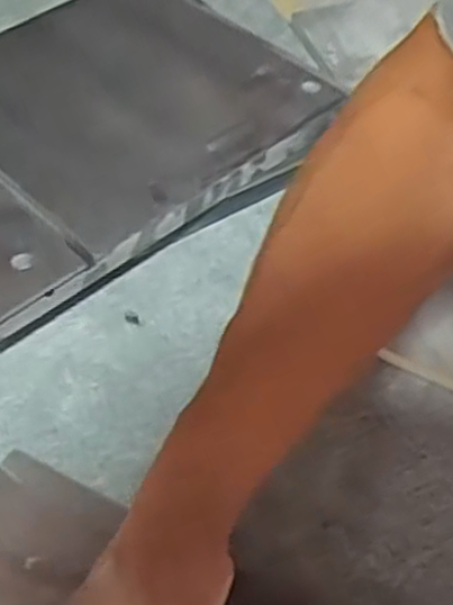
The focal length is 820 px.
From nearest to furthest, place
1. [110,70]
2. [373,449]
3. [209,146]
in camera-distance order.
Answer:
[373,449] → [209,146] → [110,70]

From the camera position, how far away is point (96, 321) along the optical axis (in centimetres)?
58.3

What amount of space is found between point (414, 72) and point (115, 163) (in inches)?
12.35

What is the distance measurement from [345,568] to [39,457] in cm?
19.9

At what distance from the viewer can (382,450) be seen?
518 millimetres

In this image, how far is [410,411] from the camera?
21.23 inches

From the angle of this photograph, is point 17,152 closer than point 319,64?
Yes

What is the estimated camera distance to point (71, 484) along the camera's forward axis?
1.617 ft

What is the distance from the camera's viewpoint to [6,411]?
53.7cm

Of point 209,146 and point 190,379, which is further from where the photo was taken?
point 209,146

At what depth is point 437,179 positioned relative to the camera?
1.273ft

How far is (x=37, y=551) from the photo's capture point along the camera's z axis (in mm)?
456

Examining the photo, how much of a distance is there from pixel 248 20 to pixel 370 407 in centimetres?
45.8

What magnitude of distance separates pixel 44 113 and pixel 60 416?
28.4cm

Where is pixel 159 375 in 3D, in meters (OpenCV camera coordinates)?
(-0.046, 0.050, 0.556)

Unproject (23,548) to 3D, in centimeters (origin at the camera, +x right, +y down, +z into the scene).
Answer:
(-11.6, 13.9, 45.6)

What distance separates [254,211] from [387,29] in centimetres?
26.7

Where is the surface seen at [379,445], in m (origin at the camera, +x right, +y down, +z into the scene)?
(0.096, 0.091, 0.520)

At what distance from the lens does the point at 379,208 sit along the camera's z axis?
0.385 m

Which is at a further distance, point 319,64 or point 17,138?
point 319,64

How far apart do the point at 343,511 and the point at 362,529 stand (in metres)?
0.015

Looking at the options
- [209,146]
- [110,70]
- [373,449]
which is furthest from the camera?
[110,70]

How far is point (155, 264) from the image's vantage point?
0.622 metres
